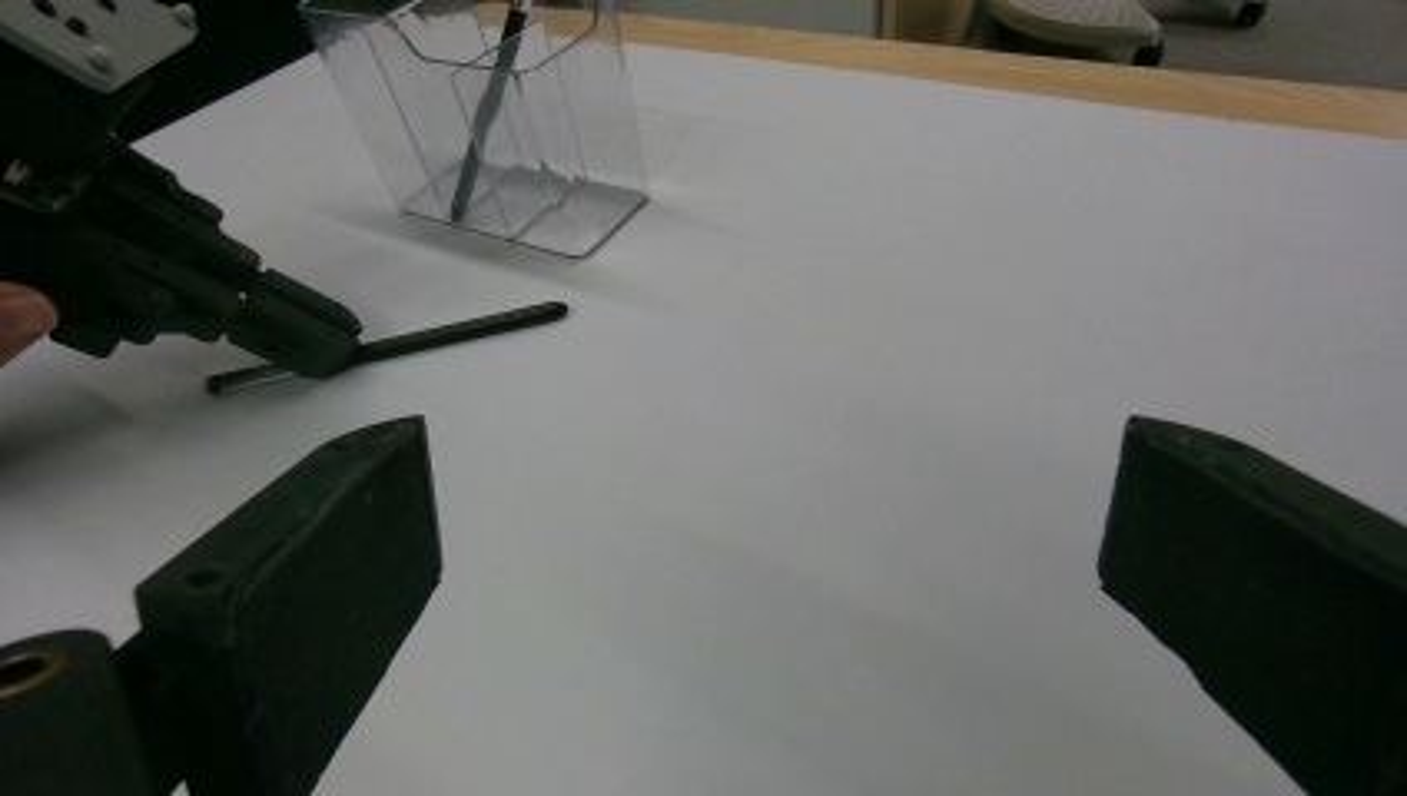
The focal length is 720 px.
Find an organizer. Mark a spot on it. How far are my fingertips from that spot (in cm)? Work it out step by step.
Where the fingertips would meet: at (759, 439), depth ≈ 11.2 cm
Organizer: at (489, 114), depth ≈ 28.3 cm
Ahead = object depth - fingertip depth = 28.3 - 11.2 = 17.1 cm
Right of the fingertips ≈ -9.3 cm
Down from the fingertips ≈ -11.8 cm
Distance = √(ahead² + right² + down²) = √(17.1² + (-9.3)² + (-11.8)²) = 22.8 cm
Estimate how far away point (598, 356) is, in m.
0.280
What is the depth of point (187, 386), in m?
0.297
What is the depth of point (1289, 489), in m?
0.071
